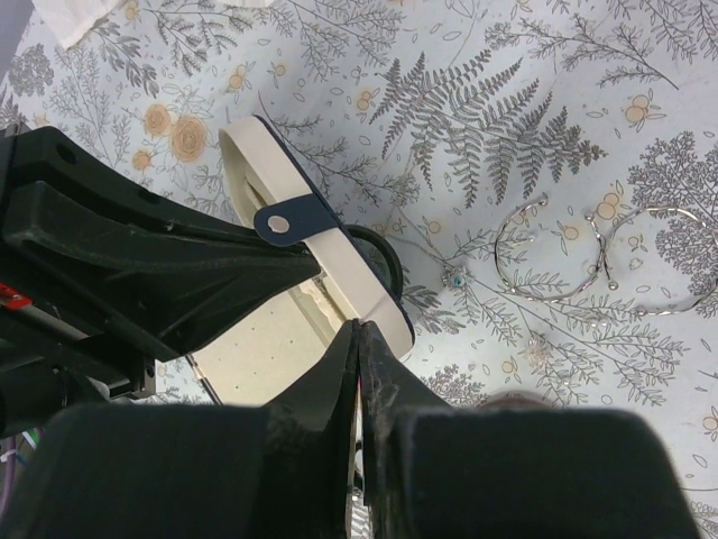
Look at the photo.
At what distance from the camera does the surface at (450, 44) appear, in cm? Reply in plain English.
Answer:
I'd say 30.0 centimetres.
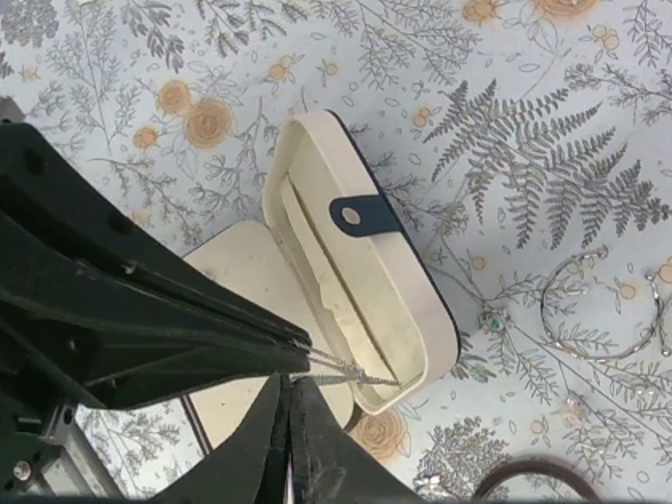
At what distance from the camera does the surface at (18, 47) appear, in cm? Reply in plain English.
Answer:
I'd say 55.8 centimetres.
